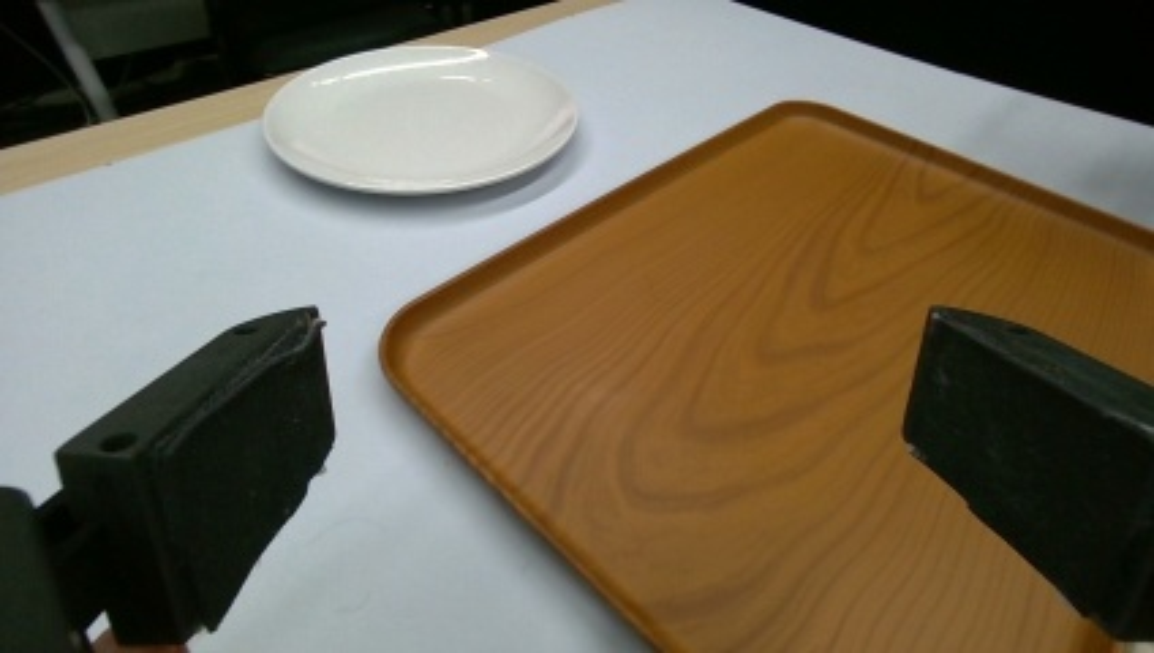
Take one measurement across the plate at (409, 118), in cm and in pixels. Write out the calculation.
True size ~ 19.7 cm
Opposite edges: (262, 121), (575, 121)
Apparent size = 575 - 262 = 313 px
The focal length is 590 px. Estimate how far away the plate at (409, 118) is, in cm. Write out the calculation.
Distance = focal length * true size / apparent size = 590 * 19.7 / 313 = 37.1 cm
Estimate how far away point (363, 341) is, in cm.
26.3
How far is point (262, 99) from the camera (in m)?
0.46
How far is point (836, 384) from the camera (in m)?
0.26
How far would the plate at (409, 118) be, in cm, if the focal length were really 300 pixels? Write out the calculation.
Distance = focal length * true size / apparent size = 300 * 19.7 / 313 = 18.9 cm
